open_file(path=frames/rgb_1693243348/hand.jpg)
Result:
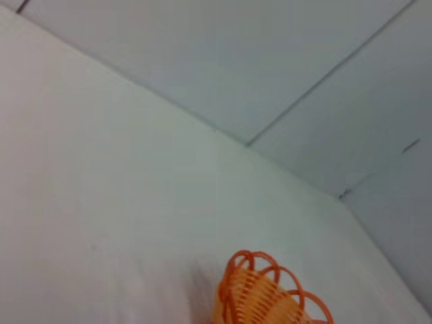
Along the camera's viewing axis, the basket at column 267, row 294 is 11.4 inches out.
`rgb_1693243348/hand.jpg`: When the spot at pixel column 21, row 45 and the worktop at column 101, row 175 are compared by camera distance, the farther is the spot at pixel column 21, row 45.
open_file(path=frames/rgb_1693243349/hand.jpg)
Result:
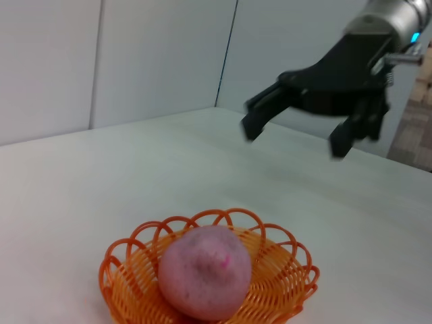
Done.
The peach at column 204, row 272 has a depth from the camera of 10.2 inches.
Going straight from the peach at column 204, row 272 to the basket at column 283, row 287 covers 3.1 inches.
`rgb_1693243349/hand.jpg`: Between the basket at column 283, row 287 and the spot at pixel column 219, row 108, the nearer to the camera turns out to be the basket at column 283, row 287.
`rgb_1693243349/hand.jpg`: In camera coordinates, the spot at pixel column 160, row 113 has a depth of 28.1 inches.
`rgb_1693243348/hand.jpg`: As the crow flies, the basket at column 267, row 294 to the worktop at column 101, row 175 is 5.6 inches.
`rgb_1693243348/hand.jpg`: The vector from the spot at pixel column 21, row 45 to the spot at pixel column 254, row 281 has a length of 10.3 inches.
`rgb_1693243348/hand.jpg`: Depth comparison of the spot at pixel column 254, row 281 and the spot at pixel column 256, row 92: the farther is the spot at pixel column 256, row 92.
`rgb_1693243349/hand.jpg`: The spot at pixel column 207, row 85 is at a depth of 31.9 inches.
